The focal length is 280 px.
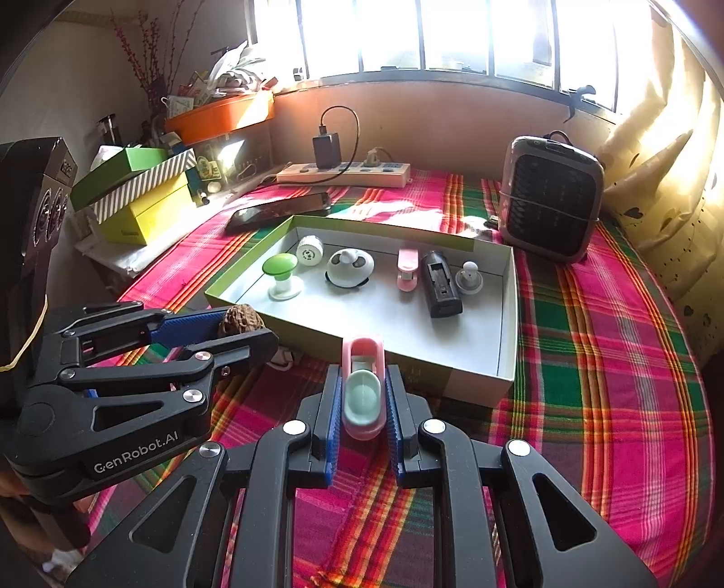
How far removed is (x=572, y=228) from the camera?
22.6cm

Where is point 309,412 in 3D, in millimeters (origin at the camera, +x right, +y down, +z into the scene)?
(-17, 37, 89)

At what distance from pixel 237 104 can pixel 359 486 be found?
0.655 meters

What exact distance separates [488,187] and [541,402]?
1.376 feet

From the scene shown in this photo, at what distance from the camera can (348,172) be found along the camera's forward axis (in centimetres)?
45.6

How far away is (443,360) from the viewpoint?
192 mm

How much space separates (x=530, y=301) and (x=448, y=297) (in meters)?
0.094

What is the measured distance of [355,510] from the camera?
124mm

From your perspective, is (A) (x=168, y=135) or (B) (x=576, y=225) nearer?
(B) (x=576, y=225)

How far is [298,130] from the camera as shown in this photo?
59.0cm

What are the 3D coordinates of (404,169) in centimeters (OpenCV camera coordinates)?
(7.8, -23.3, 44.3)

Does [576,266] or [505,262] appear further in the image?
[576,266]

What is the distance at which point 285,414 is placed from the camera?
0.566ft

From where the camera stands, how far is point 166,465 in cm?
13.9

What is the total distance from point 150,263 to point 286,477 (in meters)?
0.471

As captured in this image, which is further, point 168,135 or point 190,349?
point 168,135

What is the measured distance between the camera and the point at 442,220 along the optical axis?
34.5 cm
